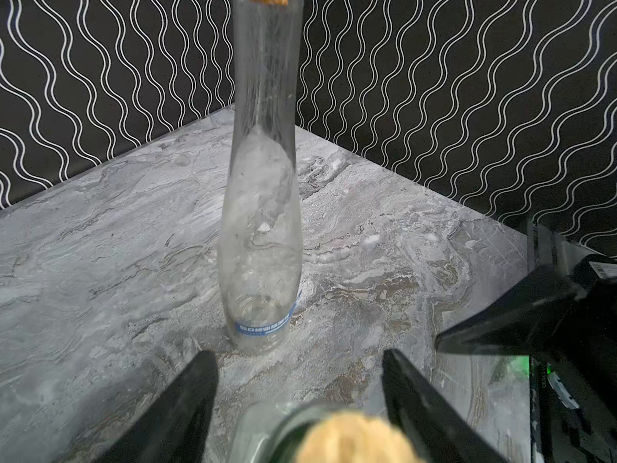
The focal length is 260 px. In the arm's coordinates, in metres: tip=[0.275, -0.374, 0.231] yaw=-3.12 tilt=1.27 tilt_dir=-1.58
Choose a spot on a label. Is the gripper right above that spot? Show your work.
Label: at (247, 330)
Where the gripper would land: (275, 449)
Error right in the picture ≈ -0.035 m
Error up in the picture ≈ 0.071 m
Picture right, in the arm's axes = (cos(yaw), sin(yaw)) = (cos(-3.12), sin(-3.12)) = (-1.000, -0.022)
Picture up, in the arm's axes = (-sin(yaw), cos(yaw)) = (0.022, -1.000)
Move = error right × picture right + error up × picture up = -0.035 × (-1.000, -0.022) + 0.071 × (0.022, -1.000) = (0.037, -0.070) m
New position = tip + move = (0.275, -0.374) + (0.037, -0.070) = (0.312, -0.444) m
Length of the move = √(0.037² + (-0.070)²) = 0.079 m
Lined up (within 0.02 m)? 0.079 ≥ 0.02, so no
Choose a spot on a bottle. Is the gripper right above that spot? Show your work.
Bottle: at (260, 245)
Where the gripper would land: (275, 449)
Error right in the picture ≈ -0.025 m
Error up in the picture ≈ 0.082 m
Picture right, in the arm's axes = (cos(yaw), sin(yaw)) = (cos(-3.12), sin(-3.12)) = (-1.000, -0.022)
Picture up, in the arm's axes = (-sin(yaw), cos(yaw)) = (0.022, -1.000)
Move = error right × picture right + error up × picture up = -0.025 × (-1.000, -0.022) + 0.082 × (0.022, -1.000) = (0.027, -0.081) m
New position = tip + move = (0.275, -0.374) + (0.027, -0.081) = (0.302, -0.455) m
Length of the move = √(0.027² + (-0.081)²) = 0.085 m
Lined up (within 0.02 m)? 0.085 ≥ 0.02, so no
